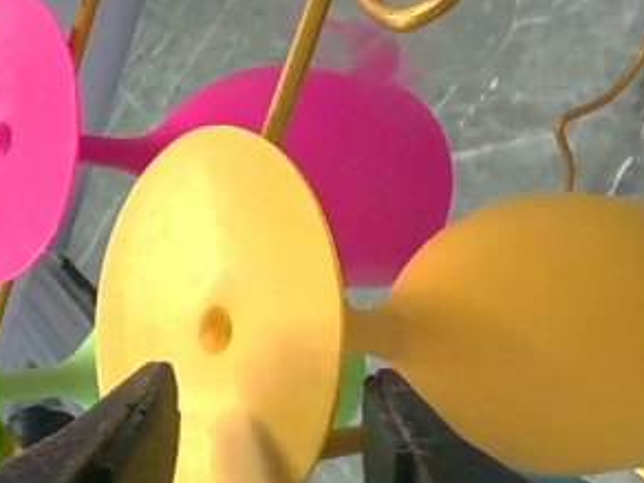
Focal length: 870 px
Between the surface at (212, 356) and the orange foot disc at (221, 281), how far is it? -> 0.5 inches
Depth to the orange foot disc at (221, 281), please. -> 6.1 inches
Please tell me the depth of the surface at (137, 87) as seen from the camera. -> 31.5 inches
the camera and the surface at (212, 356) less than 4.1 inches apart? -> nope
Which of the two, the surface at (565, 137) or the surface at (29, 473), is further from the camera? -> the surface at (565, 137)
What's the camera depth reading for the surface at (25, 325)? -> 35.9 inches
How much distance separates the camera from the surface at (192, 358)? -> 6.3 inches
Let me know whether the surface at (135, 404) is farther from the camera than 3 inches. -> yep
